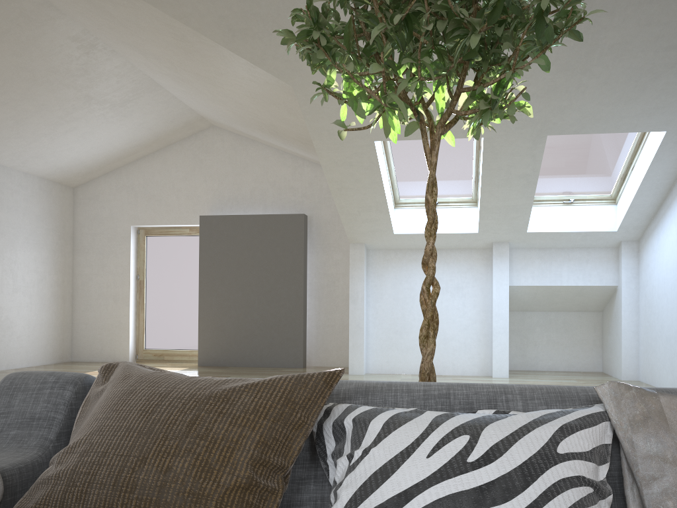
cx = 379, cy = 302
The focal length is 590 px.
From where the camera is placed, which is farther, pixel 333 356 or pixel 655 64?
pixel 333 356

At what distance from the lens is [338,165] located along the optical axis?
20.1 feet

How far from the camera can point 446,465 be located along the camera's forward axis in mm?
895

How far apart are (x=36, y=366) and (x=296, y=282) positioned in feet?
13.1

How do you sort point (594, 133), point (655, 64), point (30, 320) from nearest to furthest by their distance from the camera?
point (655, 64) → point (594, 133) → point (30, 320)

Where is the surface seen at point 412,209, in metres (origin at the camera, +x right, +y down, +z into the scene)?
(0.42, -1.17, 7.38)

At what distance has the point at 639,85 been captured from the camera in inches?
191

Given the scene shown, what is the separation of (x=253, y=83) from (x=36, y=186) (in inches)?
193

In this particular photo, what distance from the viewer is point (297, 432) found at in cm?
104

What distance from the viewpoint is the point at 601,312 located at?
27.0 feet

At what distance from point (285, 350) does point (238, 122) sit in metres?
3.24

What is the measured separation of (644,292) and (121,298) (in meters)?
7.56

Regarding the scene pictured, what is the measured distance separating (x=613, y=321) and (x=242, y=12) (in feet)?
18.8

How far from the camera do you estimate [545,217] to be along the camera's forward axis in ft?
23.5

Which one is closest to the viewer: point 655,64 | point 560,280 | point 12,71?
point 655,64

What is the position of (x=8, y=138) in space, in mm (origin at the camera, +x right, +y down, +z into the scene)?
(-4645, -2058, 7362)

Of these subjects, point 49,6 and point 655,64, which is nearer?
point 655,64

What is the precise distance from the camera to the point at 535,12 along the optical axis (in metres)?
1.43

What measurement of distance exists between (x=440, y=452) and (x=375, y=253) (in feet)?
22.9

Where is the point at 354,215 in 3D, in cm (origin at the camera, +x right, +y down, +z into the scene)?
(-30, -105, 704)

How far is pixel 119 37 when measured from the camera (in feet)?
18.9

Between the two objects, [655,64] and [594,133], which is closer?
[655,64]

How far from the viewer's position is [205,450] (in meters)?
0.97
